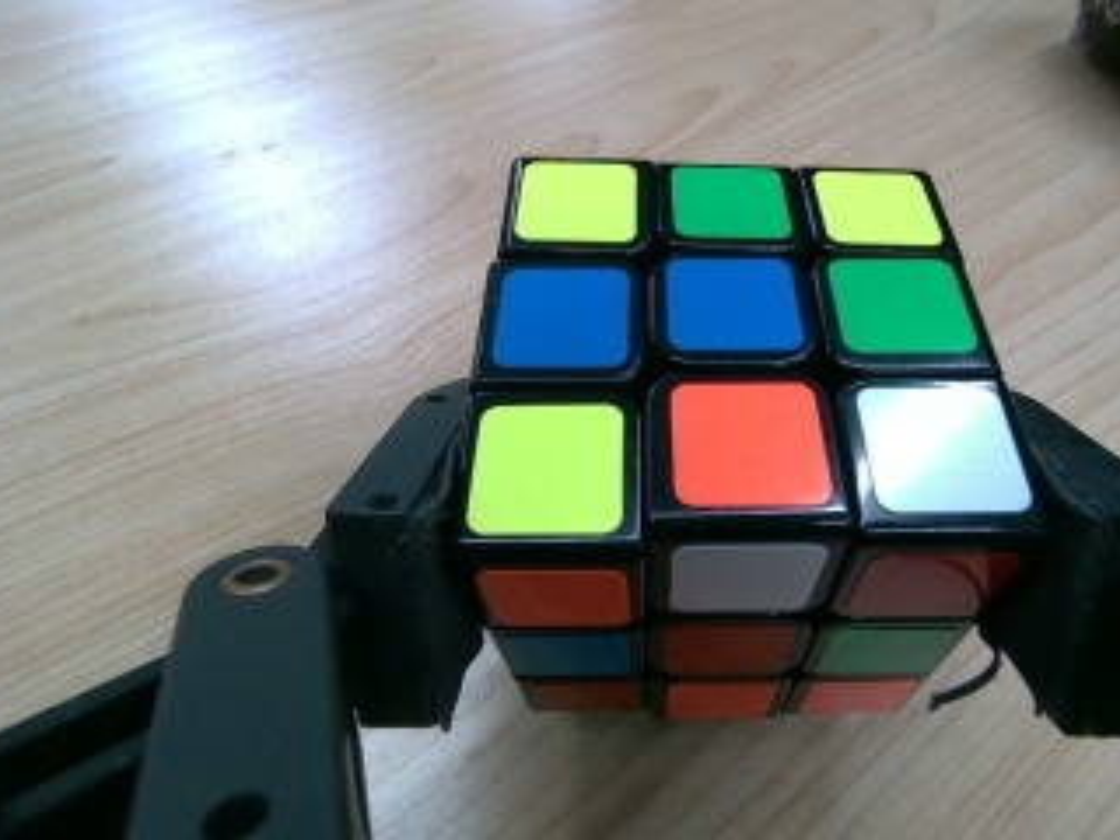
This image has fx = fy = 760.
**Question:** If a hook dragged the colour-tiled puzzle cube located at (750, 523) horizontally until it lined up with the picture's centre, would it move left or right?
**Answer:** left

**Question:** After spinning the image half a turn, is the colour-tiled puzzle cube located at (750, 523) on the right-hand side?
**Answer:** no

